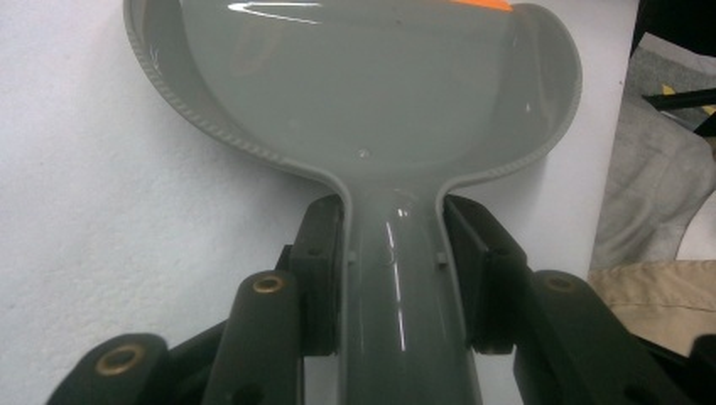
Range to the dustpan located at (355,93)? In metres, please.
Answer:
Approximately 0.165m
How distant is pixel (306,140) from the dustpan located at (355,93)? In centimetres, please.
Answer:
Approximately 3.8cm
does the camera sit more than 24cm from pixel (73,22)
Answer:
No
